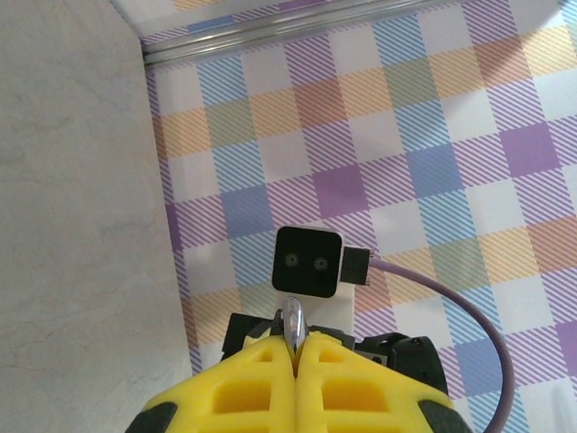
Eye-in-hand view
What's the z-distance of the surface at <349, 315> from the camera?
About 24.3 cm

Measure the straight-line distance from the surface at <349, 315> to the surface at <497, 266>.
About 54.2 cm

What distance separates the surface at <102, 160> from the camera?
About 45.4 cm

